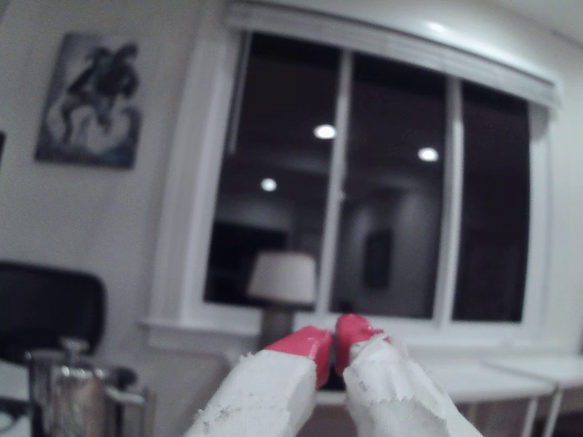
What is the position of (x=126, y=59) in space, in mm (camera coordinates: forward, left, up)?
(1406, 508, 498)

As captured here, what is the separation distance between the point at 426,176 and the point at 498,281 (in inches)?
17.58

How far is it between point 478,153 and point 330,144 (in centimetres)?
53.7

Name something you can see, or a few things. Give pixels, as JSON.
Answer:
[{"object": "window", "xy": [377, 189]}]

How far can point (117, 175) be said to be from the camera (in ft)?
4.483

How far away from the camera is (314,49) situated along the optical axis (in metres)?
1.558

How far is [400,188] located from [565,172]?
0.706 metres

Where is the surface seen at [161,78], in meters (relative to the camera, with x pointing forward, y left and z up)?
(1.420, 0.391, 0.426)

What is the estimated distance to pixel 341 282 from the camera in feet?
4.895

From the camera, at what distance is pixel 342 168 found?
1.531 metres

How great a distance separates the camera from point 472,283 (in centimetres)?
156.3

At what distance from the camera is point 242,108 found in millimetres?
1488

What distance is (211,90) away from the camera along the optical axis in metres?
1.446

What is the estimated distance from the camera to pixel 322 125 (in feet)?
5.031

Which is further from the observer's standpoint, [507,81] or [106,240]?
[507,81]

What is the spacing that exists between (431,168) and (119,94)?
1019 mm
